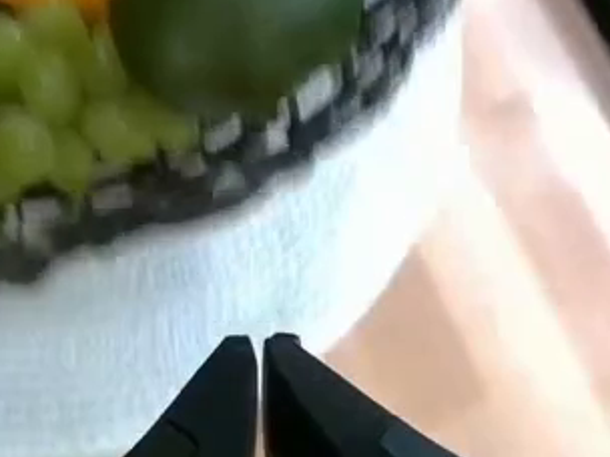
What's the range from the camera to the surface at (17,453), in cm? Leave out the unit. 21.0
For this photo, is the surface at (303,421) or the surface at (528,449) closer to the camera? surface at (303,421)
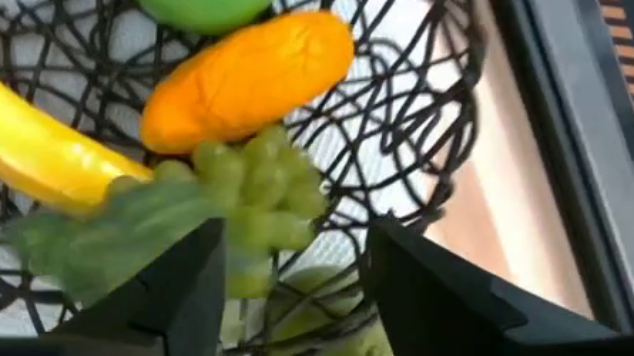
What's the range from the camera to the carrot @ (245,73), in cm? Leave out the unit. 20.5
For this photo, is the surface at (205,86) or the surface at (396,269) closer to the camera? surface at (396,269)
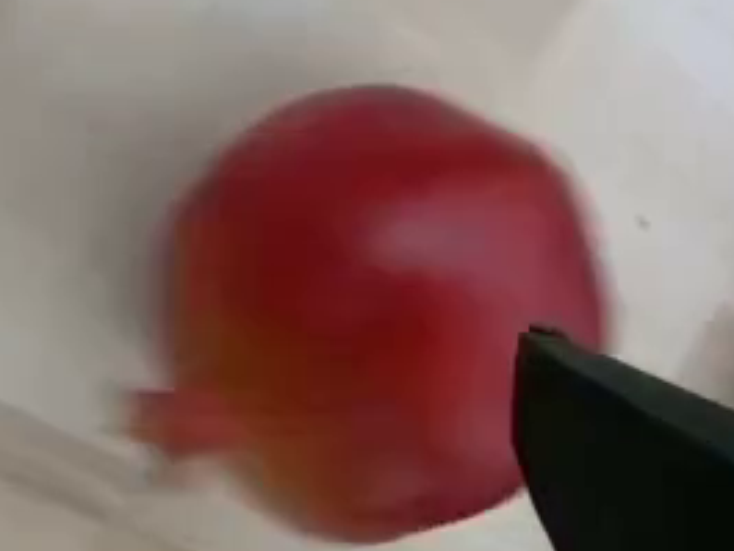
What's the range from the camera to the apple @ (383,300), in cm? Leave out the unit. 16.4
For this photo, is the surface at (699,530) or the surface at (261,303) closer to the camera? surface at (699,530)
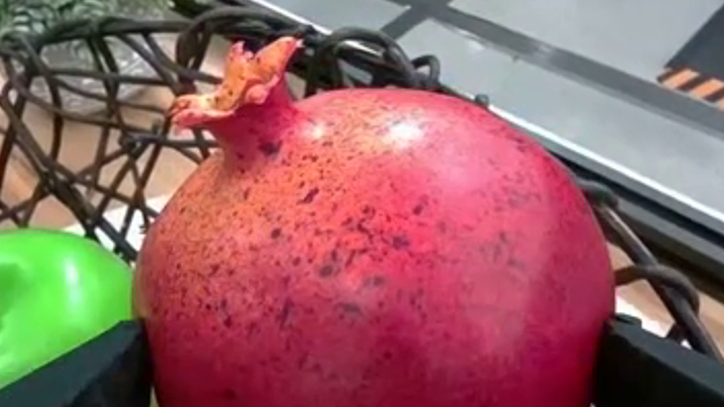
What's the range from the camera to the red speckled pomegranate @ (371,268), in cm? Leave out the unit. 8.4
For this photo, is the surface at (23,245) or the surface at (389,297) closer to the camera? surface at (389,297)
